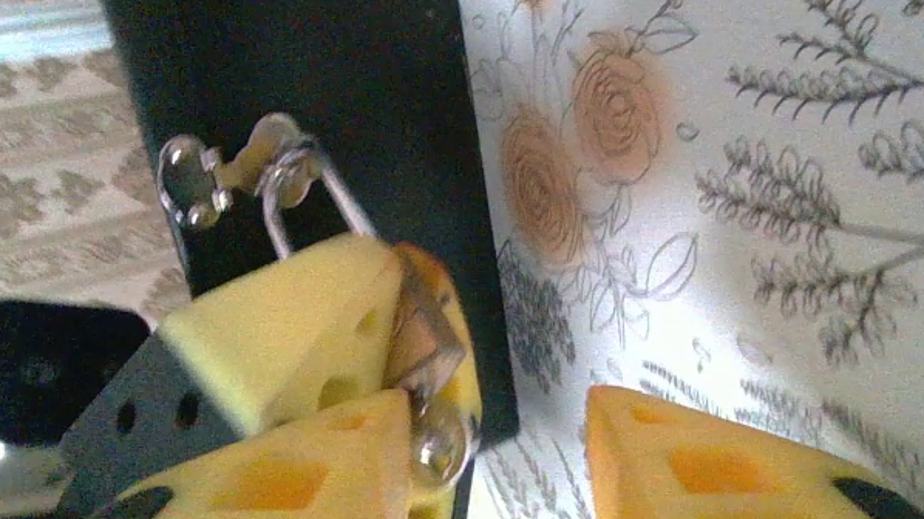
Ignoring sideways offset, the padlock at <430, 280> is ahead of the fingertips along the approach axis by 30 millimeters.
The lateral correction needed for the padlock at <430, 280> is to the left.
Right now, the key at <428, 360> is 22 millimeters from the gripper tips.
